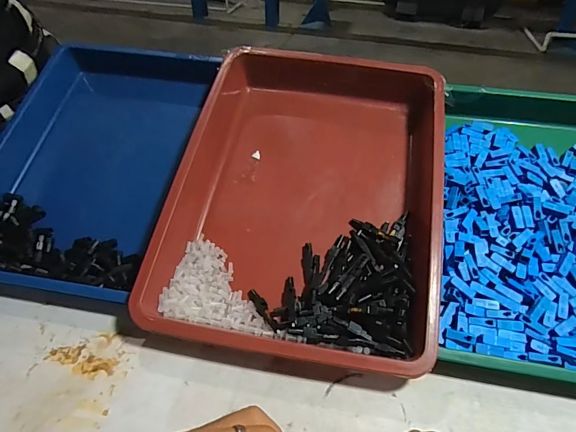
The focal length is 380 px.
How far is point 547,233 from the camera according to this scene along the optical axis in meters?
0.38

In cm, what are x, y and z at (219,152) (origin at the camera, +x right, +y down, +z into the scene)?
(-7.9, -7.4, 45.2)

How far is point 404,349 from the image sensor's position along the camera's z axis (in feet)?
1.06

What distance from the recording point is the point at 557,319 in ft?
1.12

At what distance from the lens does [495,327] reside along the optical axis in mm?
344

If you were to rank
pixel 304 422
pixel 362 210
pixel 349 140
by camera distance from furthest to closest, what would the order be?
pixel 349 140 → pixel 362 210 → pixel 304 422

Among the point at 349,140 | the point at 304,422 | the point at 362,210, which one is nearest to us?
the point at 304,422

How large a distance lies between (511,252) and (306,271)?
0.20m

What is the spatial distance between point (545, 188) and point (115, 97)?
561 millimetres

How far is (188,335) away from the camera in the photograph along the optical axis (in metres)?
0.35

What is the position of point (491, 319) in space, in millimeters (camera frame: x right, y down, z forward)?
(190, 96, 348)

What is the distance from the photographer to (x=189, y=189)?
1.321ft

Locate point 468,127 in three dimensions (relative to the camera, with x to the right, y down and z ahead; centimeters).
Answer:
(21.9, -10.7, 45.4)

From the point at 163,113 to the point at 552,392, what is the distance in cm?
55.8

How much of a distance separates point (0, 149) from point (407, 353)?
19.18 inches

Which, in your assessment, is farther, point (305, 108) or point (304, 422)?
point (305, 108)

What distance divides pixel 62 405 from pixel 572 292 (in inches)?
18.01

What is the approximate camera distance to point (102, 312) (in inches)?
15.21

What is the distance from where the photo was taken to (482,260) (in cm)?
36.9

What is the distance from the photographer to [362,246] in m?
0.39

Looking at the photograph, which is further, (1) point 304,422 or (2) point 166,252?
(2) point 166,252

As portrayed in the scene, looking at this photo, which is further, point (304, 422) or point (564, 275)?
point (564, 275)

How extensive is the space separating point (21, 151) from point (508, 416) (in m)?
0.58
